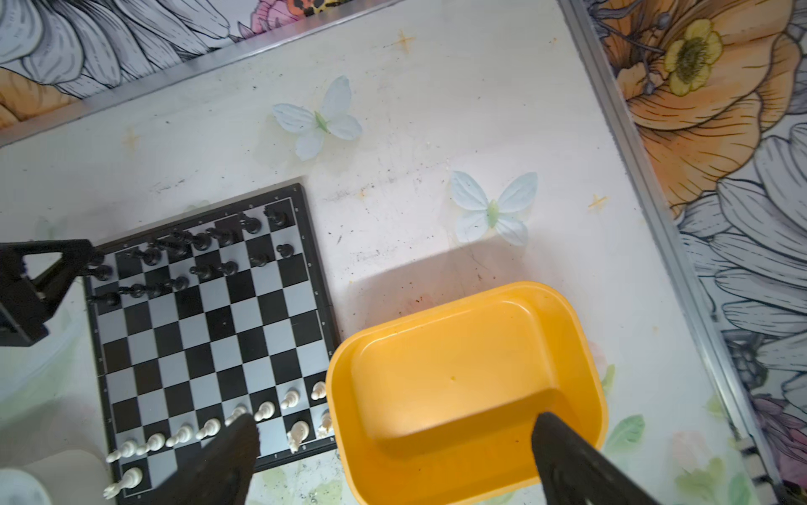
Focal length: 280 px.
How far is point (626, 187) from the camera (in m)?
0.340
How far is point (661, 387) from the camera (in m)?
0.317
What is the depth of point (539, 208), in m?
0.342
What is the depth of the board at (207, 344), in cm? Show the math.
Real span ~ 28.3 cm
Opposite edges: (97, 371), (332, 314)
Apparent span = sqrt((332 - 97)**2 + (371 - 314)**2) = 242 px
Depth = focal length * real span / apparent span = 280 * 28.3 / 242 = 32.7 cm
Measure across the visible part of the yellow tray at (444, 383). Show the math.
Real span ~ 24.5 cm
Opposite edges: (336, 441), (593, 361)
Apparent span = sqrt((593 - 336)**2 + (441 - 361)**2) = 269 px
